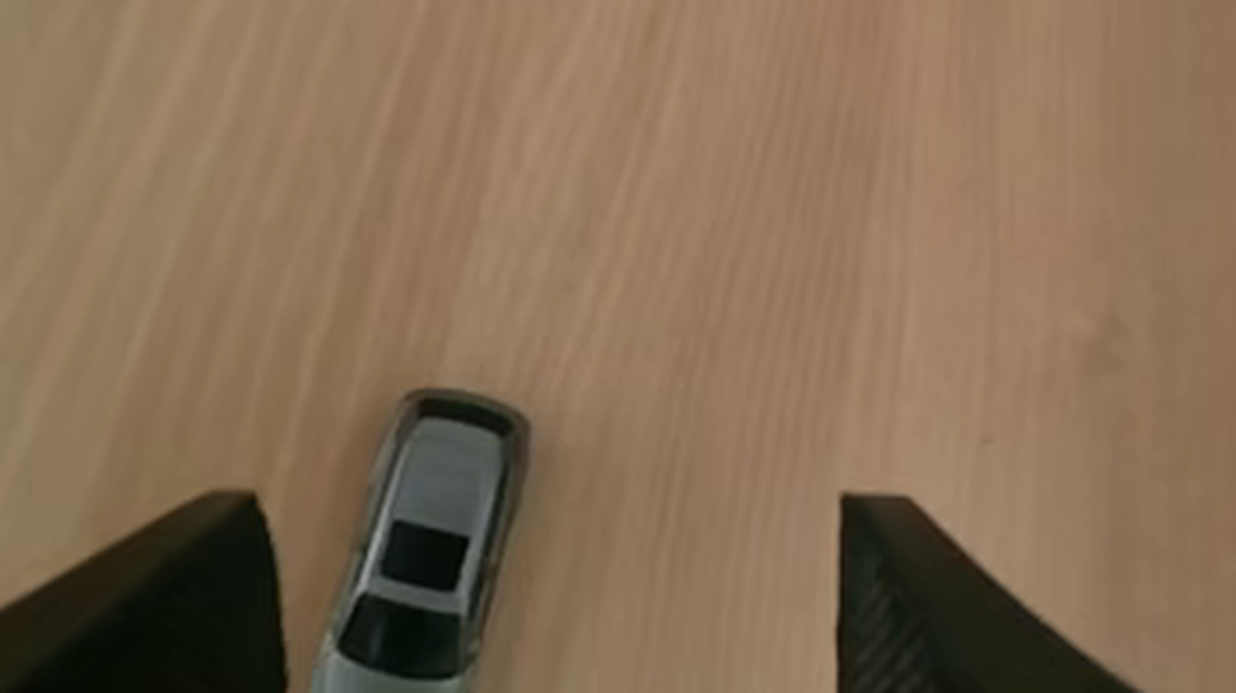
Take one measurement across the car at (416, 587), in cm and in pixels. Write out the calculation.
True size ≈ 2.5 cm
Edge pixels: (348, 567), (489, 608)
Size in pixels = √((489 - 348)² + (608 - 567)²) = 147 px
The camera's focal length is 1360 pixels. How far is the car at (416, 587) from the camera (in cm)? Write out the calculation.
Distance = focal length × true size / size in pixels = 1360 × 2.5 / 147 = 23.1 cm
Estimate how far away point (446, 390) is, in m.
0.252
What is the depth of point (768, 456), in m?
0.278
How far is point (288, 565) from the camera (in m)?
0.244
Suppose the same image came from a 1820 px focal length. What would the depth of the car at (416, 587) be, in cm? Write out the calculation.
Distance = focal length × true size / size in pixels = 1820 × 2.5 / 147 = 31.0 cm
